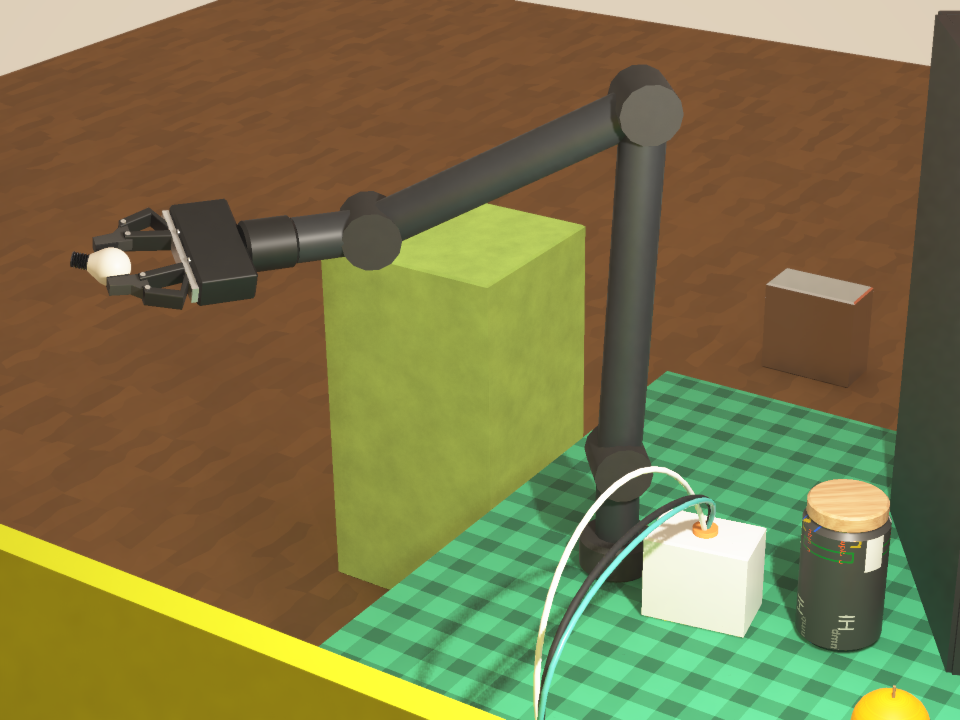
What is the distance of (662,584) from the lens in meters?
1.616

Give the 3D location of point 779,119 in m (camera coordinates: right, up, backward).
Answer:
(0.921, 0.739, -5.765)

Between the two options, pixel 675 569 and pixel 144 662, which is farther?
pixel 675 569

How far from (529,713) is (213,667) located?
560mm

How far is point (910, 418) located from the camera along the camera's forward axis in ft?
5.564

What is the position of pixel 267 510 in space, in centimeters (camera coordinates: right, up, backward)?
(-41.7, -29.6, -368.3)

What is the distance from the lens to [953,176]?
152.1 centimetres

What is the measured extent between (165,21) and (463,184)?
552.9 centimetres

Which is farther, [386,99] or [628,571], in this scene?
[386,99]

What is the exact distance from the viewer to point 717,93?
19.700 feet

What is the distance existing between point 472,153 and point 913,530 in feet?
12.927

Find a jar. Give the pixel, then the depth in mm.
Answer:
(843,565), 1542 mm

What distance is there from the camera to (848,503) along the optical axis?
154.8cm

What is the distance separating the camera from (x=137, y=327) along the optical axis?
14.644 feet

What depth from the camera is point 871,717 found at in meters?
1.426

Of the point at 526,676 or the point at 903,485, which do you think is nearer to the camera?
the point at 526,676

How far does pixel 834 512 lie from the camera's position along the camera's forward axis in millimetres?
1535

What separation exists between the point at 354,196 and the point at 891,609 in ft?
1.942
